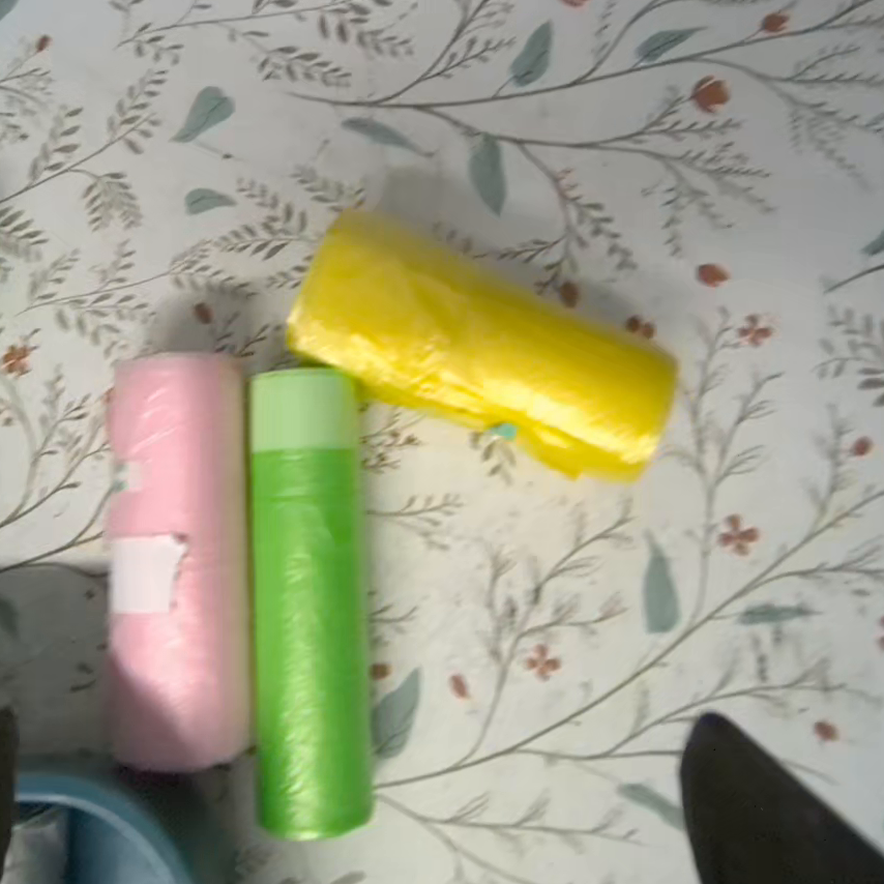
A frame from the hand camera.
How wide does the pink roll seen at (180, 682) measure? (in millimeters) Roughly 47 mm.
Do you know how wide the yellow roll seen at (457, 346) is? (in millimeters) It's about 50 mm across.
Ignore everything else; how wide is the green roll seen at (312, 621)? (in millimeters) 39 mm wide.
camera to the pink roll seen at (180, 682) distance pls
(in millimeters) 230 mm from the camera.
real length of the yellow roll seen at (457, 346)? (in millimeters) It's about 132 mm long.
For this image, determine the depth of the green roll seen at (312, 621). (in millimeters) About 238 mm.
